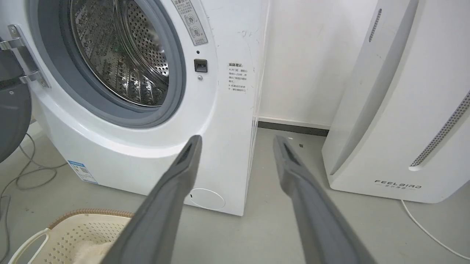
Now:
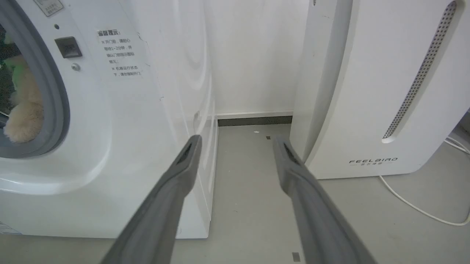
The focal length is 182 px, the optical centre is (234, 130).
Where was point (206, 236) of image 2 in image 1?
[241, 214]
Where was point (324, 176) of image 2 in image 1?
[348, 189]
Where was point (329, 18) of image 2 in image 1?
[381, 58]
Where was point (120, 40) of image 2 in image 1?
[241, 70]
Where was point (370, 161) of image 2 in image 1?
[394, 184]
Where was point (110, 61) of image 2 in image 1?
[229, 81]
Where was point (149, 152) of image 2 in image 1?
[228, 141]
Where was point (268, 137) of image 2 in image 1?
[301, 145]
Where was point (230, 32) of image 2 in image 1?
[286, 48]
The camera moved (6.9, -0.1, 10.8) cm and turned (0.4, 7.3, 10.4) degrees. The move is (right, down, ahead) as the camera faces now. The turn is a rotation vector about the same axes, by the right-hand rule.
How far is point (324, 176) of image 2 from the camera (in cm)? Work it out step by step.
In image 1: (348, 189)
Lens distortion: small
Corrected for the turn = (348, 189) rotated by (-0.4, -7.3, -10.4) degrees = (326, 168)
Parallax in y = 168 - 176 = -8 px, too small to triangulate
Depth ≈ 58.2 cm
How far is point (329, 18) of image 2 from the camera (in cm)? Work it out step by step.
In image 1: (381, 58)
Lens distortion: small
Corrected for the turn = (381, 58) rotated by (-0.4, -7.3, -10.4) degrees = (332, 44)
Parallax in y = 44 - 18 = 26 px
Pixels from centre = 44 - 130 = -86 px
Depth = (focal length × move down - pixels from centre × move ahead) / parallax = (182 × (-0.1) - (-86) × 10.8) / 26 = (-18.2 - (-928.8)) / 26 = 910.6 / 26 = 35.0 cm
